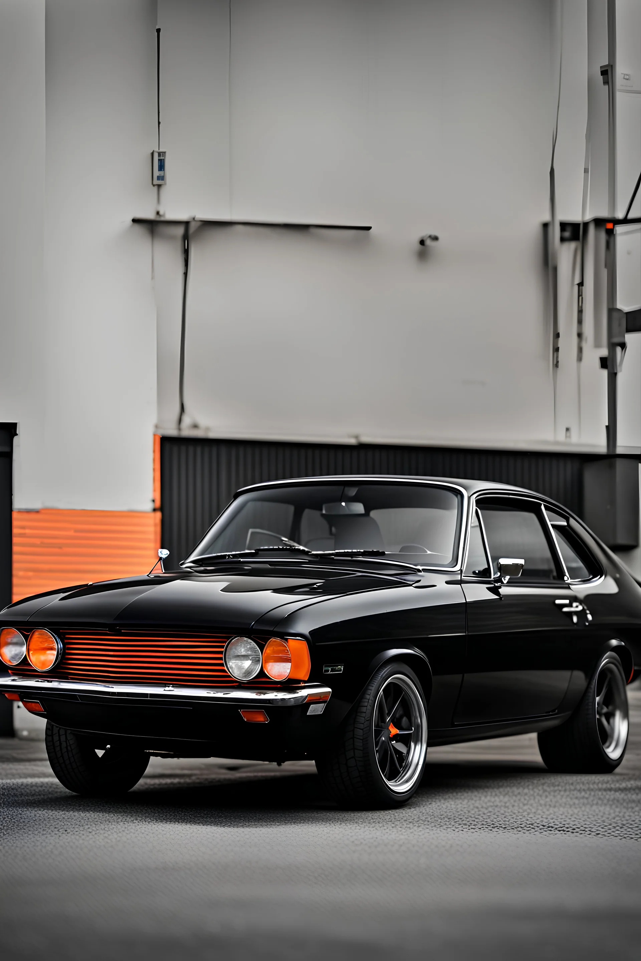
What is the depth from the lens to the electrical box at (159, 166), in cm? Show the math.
Edges: (159, 150), (159, 186)
Actual span across the line of sight: about 33.9 cm
Span in the image = 186 - 150 = 36 px
Focal length: about 1290 px
Distance = focal length * actual span / span in the image = 1290 * 33.9 / 36 = 1214.8 cm
